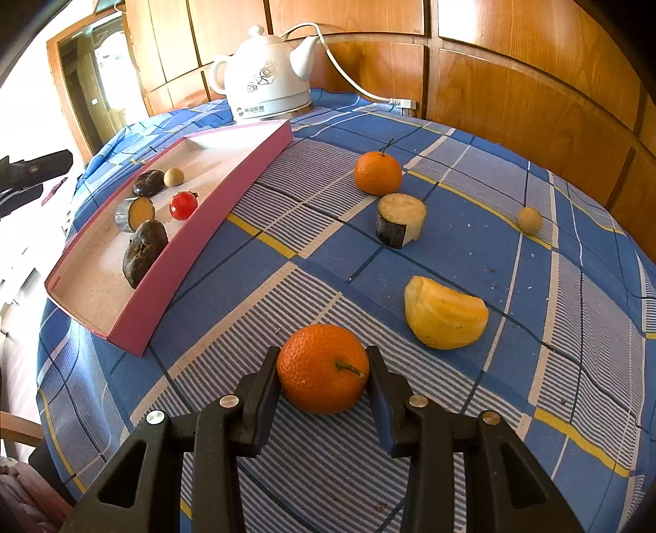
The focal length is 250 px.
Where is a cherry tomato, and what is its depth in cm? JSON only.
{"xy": [183, 205], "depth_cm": 18.2}
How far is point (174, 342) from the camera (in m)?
0.13
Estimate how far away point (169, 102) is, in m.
0.80
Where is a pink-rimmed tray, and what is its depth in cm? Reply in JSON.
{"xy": [229, 193], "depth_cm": 18.9}
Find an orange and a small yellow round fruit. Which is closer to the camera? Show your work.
Orange: pixel (322, 368), depth ≈ 9.1 cm
Small yellow round fruit: pixel (174, 176), depth ≈ 23.2 cm
Comparison: 9.1 < 23.2
Closer to the camera: orange
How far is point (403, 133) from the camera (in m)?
0.29
